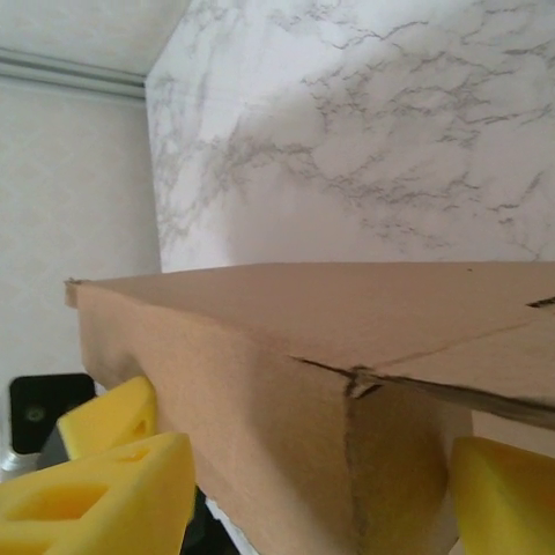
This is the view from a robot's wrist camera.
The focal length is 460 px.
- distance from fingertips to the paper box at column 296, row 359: 1 inch.
